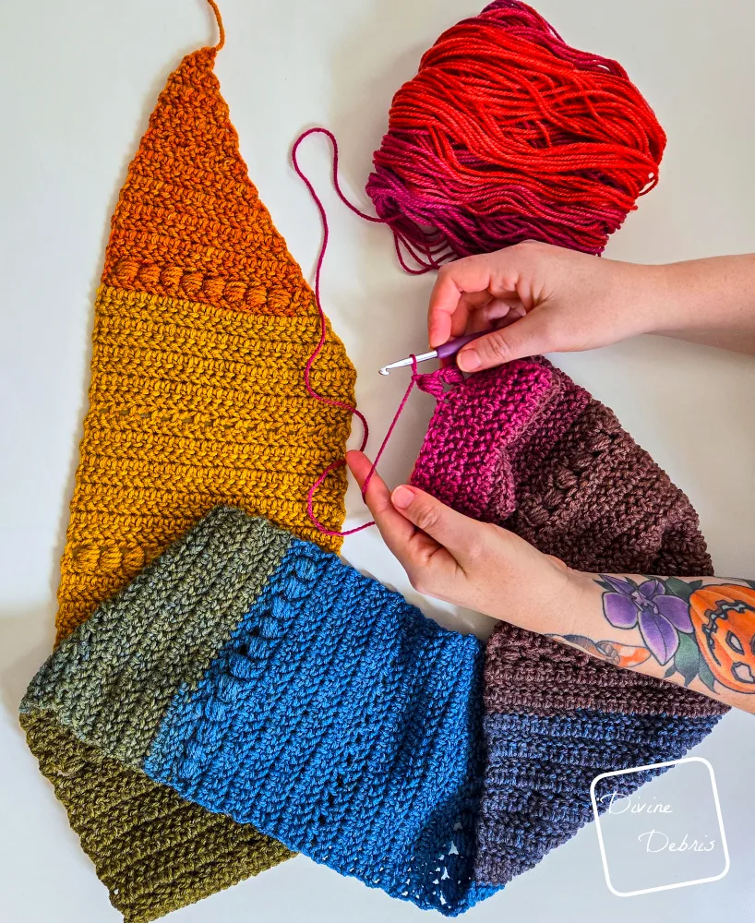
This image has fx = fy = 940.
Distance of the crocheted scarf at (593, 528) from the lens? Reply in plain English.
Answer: The crocheted scarf at (593, 528) sits about 23.0 inches away.
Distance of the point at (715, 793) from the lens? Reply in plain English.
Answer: The point at (715, 793) sits about 24.1 inches away.
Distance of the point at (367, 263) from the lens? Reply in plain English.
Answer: The point at (367, 263) sits about 24.2 inches away.
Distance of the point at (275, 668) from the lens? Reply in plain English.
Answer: The point at (275, 668) sits about 22.7 inches away.
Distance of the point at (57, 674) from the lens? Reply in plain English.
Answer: The point at (57, 674) sits about 22.5 inches away.
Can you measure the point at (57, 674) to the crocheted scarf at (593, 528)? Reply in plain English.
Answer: That's roughly 13.4 inches.
